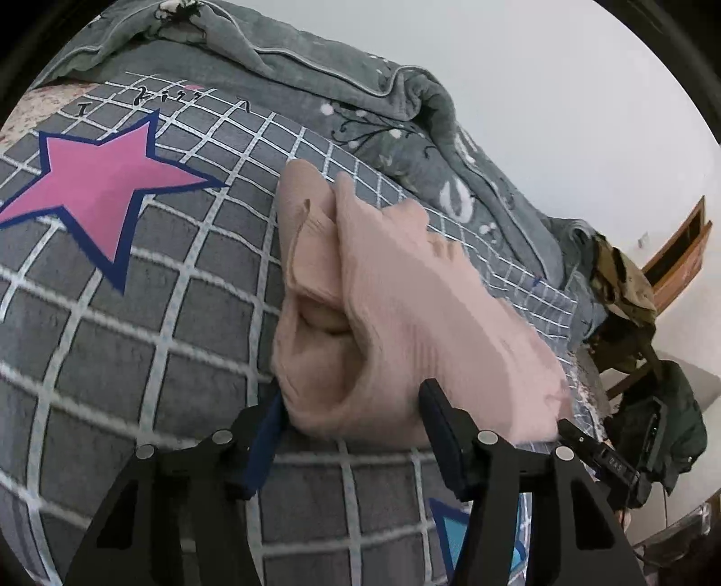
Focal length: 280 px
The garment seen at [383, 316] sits 12.0 centimeters from the camera.
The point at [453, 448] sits 7.5 centimeters from the camera.
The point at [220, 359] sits 10.0 centimeters from the camera.
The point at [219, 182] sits 16.6 centimeters from the camera.
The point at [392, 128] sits 34.7 centimeters from the camera.
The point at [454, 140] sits 39.1 centimeters from the camera.
